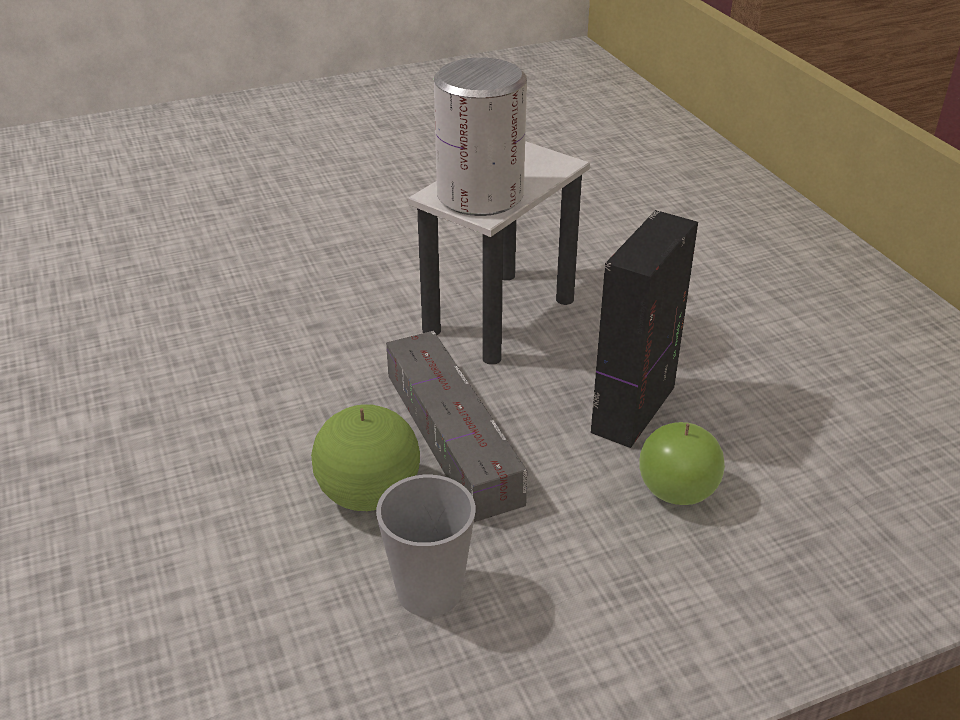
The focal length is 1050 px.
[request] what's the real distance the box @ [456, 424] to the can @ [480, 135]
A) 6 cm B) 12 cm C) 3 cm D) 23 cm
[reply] D
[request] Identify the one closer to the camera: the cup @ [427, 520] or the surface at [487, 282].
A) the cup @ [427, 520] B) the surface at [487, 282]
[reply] A
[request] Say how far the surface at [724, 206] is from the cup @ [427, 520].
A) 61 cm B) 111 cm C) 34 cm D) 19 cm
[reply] A
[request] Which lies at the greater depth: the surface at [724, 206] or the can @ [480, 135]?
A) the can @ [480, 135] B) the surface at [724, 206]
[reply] B
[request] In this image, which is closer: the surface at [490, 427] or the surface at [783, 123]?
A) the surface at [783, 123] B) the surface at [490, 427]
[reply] B
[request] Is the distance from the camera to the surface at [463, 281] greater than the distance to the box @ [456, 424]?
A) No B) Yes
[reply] B
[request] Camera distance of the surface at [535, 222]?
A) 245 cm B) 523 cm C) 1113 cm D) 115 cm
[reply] D
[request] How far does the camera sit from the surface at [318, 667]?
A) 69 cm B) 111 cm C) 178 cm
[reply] A
